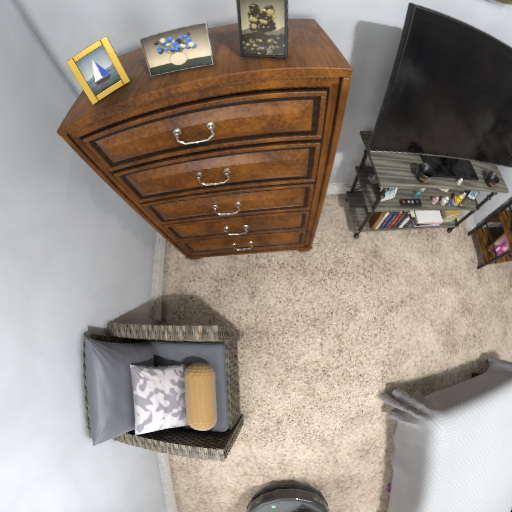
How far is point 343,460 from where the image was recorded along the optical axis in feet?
3.891

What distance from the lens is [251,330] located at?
156.6 cm

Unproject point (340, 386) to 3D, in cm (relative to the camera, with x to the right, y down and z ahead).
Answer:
(54.8, 84.7, 137.7)

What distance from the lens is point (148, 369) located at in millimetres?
947

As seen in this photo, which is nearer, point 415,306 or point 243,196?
point 243,196

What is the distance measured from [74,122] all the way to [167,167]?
0.376m

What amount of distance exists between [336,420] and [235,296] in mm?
1100

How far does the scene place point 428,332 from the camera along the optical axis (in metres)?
1.400

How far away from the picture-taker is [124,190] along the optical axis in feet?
2.962

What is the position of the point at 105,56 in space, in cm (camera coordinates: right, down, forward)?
(-42.6, -56.4, 43.8)

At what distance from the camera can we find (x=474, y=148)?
2.688ft

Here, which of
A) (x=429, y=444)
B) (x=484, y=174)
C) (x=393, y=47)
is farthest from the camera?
(x=484, y=174)

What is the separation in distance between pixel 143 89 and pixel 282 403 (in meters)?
1.717

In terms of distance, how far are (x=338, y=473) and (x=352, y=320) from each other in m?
1.126

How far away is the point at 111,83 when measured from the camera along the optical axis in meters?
0.511

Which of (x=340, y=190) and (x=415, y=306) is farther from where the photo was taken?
(x=340, y=190)

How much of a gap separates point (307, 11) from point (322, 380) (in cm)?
192.2

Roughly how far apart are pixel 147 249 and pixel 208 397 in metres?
1.060

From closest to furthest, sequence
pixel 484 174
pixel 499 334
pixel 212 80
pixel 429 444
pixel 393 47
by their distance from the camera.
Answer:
pixel 212 80, pixel 393 47, pixel 429 444, pixel 484 174, pixel 499 334

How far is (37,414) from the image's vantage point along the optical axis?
50.3 centimetres

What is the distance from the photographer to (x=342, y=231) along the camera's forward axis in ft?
5.642

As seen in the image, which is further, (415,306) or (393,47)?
(415,306)

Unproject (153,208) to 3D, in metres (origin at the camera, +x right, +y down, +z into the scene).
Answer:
(-0.481, -0.223, 1.072)
